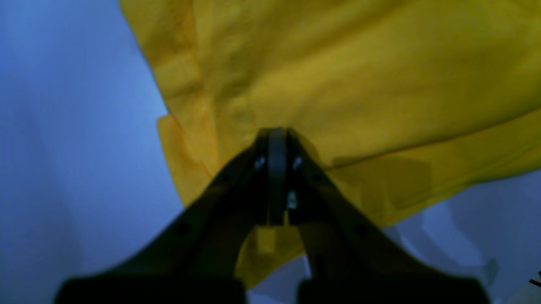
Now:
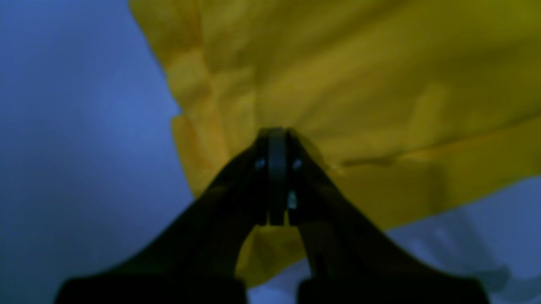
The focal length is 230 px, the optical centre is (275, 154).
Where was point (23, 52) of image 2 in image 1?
out of view
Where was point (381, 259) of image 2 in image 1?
on the gripper
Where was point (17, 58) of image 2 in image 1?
out of view
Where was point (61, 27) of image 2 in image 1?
out of view
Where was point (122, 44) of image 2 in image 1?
out of view
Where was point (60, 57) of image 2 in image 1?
out of view
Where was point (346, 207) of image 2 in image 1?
on the gripper
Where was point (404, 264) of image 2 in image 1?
on the gripper
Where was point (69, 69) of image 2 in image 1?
out of view
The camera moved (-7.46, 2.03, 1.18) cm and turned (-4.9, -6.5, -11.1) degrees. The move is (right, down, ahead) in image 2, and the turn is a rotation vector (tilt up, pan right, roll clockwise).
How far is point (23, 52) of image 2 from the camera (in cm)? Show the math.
Match in image 1: out of view, so can't triangulate
Depth by eye ≈ 15.0 cm
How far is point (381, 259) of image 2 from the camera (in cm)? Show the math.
Match in image 1: it moves with the camera, so can't triangulate
Depth by eye ≈ 5.4 cm
